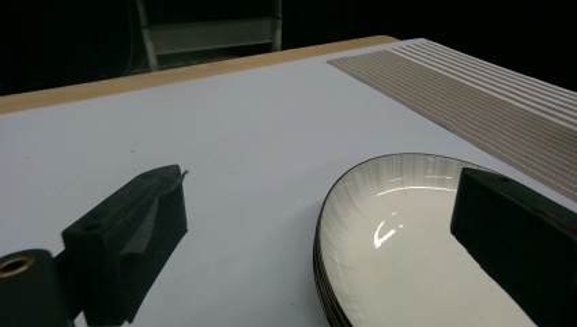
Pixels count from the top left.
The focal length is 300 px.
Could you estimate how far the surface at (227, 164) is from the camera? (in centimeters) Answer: Roughly 29.1 centimeters.
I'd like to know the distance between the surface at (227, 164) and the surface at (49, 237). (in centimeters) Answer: Roughly 14.8 centimeters.
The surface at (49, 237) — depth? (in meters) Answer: Roughly 0.214 meters.
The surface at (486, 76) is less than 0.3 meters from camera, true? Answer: No.
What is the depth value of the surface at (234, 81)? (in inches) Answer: Roughly 17.0 inches.
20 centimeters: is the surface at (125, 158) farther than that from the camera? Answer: Yes.
